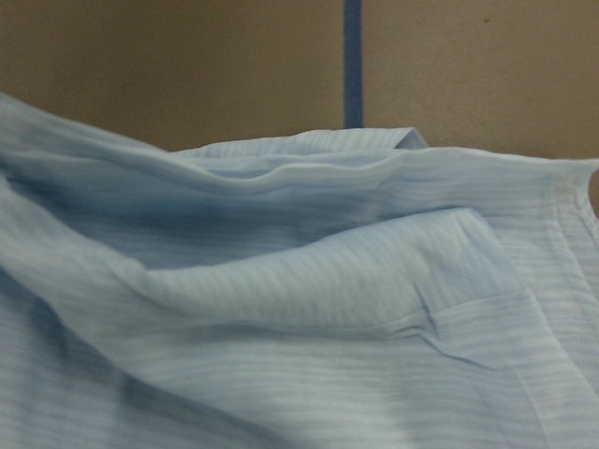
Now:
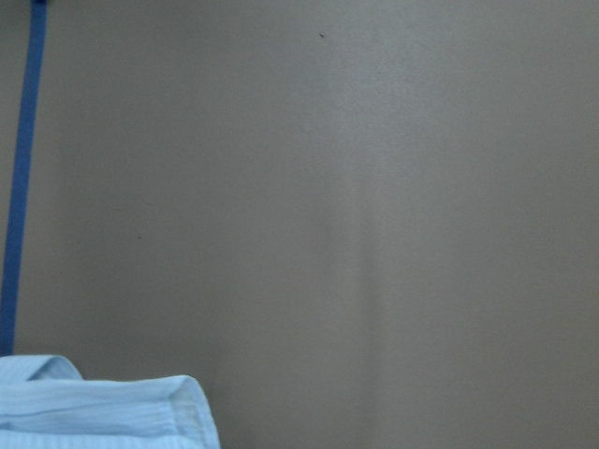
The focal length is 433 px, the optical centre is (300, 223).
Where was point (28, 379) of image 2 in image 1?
[387, 147]
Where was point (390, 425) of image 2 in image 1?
out of view
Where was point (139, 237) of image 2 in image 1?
[481, 22]
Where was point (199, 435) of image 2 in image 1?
[576, 221]
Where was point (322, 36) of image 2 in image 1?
out of view
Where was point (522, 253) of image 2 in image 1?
out of view
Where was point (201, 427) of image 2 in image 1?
[577, 213]
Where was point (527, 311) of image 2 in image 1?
out of view
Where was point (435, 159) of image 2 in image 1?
out of view
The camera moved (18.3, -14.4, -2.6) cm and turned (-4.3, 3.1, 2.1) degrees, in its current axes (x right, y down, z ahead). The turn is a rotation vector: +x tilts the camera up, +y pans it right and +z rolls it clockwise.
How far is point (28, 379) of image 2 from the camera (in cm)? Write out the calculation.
Same point in image 1: (387, 147)
Lens distortion: small
Corrected for the turn = (387, 147) rotated by (4.3, -3.1, -2.1) degrees = (361, 111)
Shift in x = 361 - 28 = 333 px
Pixels from centre = 361 - 300 = 61 px
Depth = (focal length * move right - pixels from centre * move ahead) / shift = (433 * 18.3 - 61 * (-2.6)) / 333 = (7923.9 - (-158.6)) / 333 = 8082.5 / 333 = 24.3 cm
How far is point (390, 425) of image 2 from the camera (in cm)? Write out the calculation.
Same point in image 1: out of view, so can't triangulate
Depth ≈ 25.5 cm
